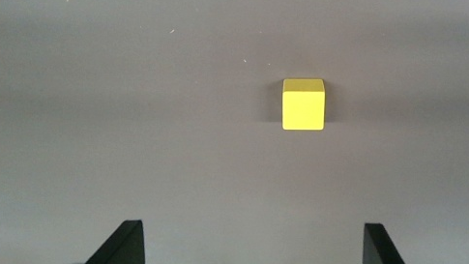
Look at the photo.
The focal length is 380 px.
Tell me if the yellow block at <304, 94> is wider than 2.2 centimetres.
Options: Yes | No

Yes

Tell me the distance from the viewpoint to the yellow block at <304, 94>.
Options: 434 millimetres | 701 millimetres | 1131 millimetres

434 millimetres

